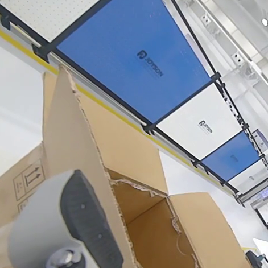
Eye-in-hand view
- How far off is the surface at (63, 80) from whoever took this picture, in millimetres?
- 307 mm
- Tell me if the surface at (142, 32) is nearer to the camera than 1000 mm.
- No
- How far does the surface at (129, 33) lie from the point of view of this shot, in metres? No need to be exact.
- 2.54 m
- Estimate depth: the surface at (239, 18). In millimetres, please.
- 7425 mm
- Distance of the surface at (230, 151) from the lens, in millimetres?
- 4219 mm
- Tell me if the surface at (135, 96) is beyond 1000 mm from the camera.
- Yes
